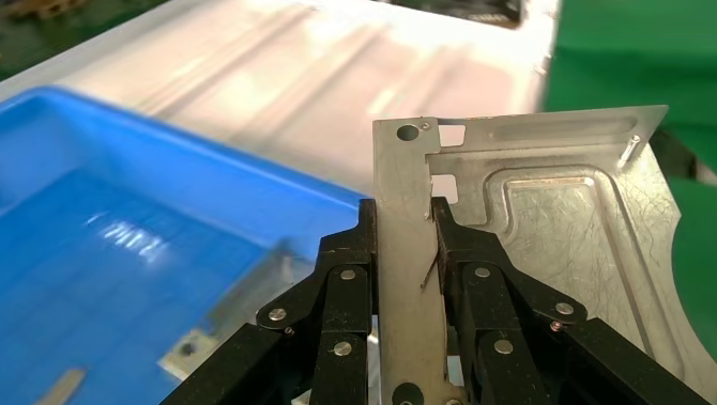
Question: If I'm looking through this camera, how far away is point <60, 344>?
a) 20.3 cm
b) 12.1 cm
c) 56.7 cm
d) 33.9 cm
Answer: d

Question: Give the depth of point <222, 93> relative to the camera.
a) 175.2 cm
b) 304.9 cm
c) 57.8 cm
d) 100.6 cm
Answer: c

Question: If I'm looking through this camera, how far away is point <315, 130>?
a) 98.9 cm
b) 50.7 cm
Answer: b

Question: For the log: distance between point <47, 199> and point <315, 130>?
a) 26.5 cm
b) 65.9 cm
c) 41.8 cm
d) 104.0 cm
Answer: a

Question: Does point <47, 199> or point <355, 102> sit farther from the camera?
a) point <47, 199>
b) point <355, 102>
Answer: b

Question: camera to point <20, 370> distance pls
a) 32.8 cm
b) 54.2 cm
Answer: a

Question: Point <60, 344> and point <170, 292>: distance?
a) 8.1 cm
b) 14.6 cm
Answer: a

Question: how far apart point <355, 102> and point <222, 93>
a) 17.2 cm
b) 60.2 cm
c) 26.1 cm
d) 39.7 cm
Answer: a

